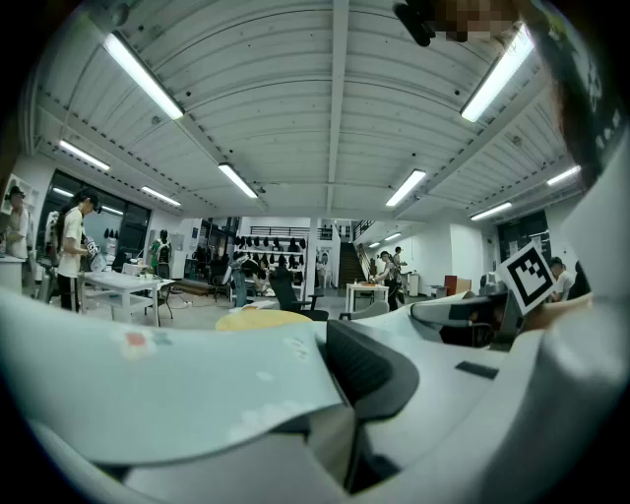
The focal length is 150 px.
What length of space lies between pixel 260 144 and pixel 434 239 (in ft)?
16.568

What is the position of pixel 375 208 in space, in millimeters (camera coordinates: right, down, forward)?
(1782, -1264, 4130)

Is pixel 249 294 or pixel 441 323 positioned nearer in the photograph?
pixel 441 323

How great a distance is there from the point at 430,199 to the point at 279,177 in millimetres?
3676

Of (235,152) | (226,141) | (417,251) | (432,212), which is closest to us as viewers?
(226,141)

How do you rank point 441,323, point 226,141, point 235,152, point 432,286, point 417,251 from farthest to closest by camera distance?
point 417,251
point 432,286
point 235,152
point 226,141
point 441,323

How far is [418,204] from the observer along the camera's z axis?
3.450 metres

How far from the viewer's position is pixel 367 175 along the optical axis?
2.641 m

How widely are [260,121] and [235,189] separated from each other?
7.246ft

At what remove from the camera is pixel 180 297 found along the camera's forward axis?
2.961 metres

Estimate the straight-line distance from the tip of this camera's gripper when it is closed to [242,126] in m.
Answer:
2.531

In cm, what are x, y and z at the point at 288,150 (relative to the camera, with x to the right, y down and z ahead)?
(-42.6, -163.5, 212.1)

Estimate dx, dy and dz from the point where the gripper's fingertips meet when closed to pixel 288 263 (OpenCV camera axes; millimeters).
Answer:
(-629, 243, 3350)

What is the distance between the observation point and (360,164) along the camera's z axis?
236.6 cm

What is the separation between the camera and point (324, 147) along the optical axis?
2.034 metres

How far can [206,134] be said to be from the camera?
1.593 m

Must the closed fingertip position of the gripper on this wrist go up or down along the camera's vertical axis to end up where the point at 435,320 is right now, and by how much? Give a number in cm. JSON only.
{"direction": "down", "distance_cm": 3.6}

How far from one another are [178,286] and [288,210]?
437.3cm

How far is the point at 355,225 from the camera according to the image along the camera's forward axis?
187.19 inches

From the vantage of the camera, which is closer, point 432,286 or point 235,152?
point 235,152

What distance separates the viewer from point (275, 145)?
200.9 centimetres

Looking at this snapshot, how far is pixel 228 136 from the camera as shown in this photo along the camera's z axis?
1723 mm

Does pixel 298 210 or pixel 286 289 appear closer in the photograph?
pixel 286 289

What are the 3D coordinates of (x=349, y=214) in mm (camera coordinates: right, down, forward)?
(1042, -1106, 4331)

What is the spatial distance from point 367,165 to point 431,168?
1195mm

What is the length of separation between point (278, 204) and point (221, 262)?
96.42 inches

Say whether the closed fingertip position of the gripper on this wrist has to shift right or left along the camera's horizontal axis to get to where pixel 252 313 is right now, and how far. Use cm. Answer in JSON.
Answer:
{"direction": "left", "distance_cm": 44.3}
